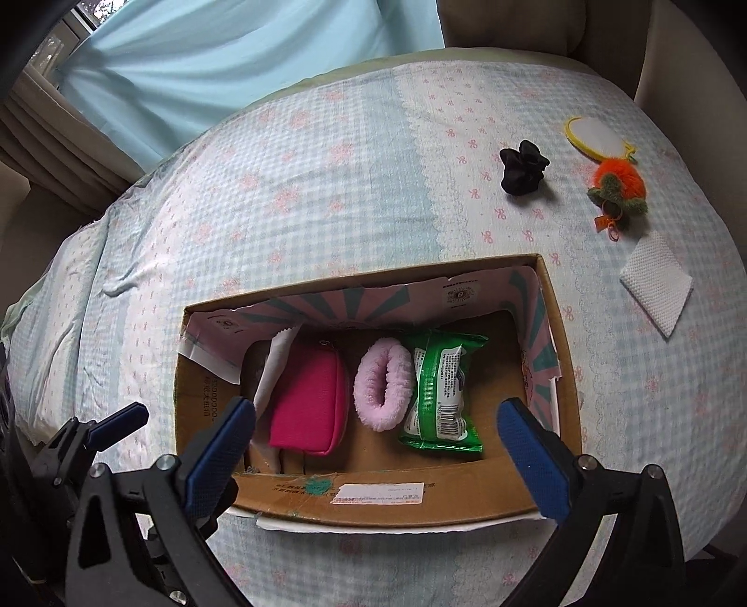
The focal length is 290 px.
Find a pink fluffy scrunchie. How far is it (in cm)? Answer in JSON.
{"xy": [383, 382], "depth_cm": 23.2}
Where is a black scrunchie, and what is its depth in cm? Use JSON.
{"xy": [522, 167], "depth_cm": 26.1}
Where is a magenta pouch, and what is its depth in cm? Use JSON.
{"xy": [310, 406], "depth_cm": 23.8}
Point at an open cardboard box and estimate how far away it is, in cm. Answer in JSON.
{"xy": [373, 500], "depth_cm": 17.3}
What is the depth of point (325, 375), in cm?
24.6
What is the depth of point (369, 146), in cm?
36.6
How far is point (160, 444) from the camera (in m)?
0.32
